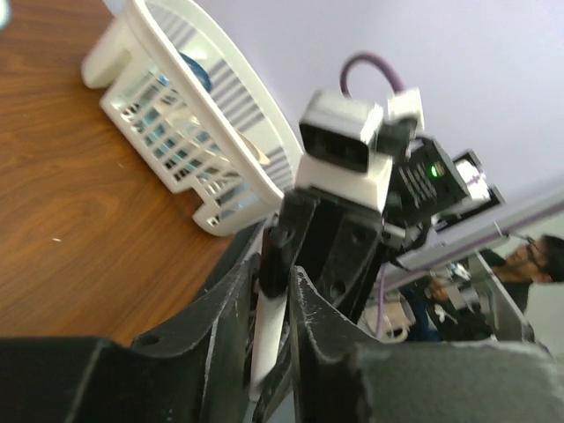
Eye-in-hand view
<question>How far left or right of the fingertips is the basket at (187, 99)? Answer in a sentence.</question>
<answer>Compared with the fingertips, the basket at (187, 99) sits off to the side by 0.122 meters left.</answer>
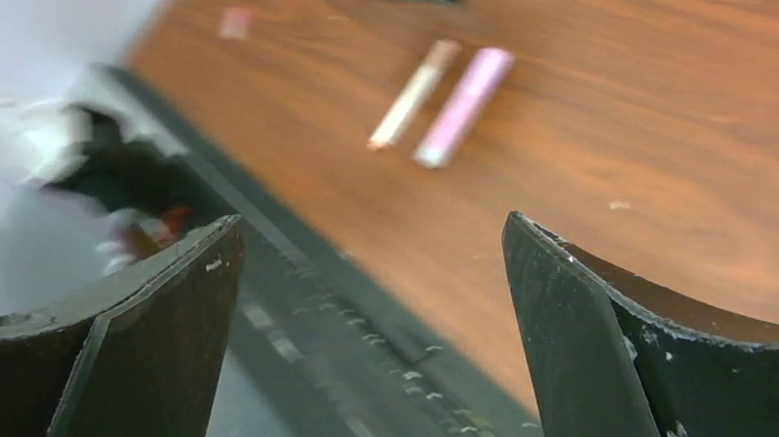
<question>How far left or right of the fingertips is the thick pale pink marker at (490, 63)? Answer in a sentence.</question>
<answer>Compared with the fingertips, the thick pale pink marker at (490, 63) sits off to the side by 0.100 meters right.</answer>
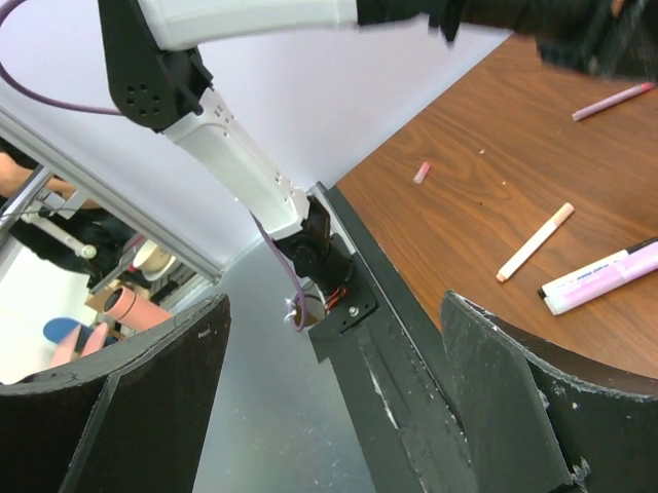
<question>How far left or right of the fingertips is the marker at (551, 225)? Answer in a sentence.</question>
<answer>Compared with the fingertips, the marker at (551, 225) sits off to the side by 0.252 meters right.</answer>
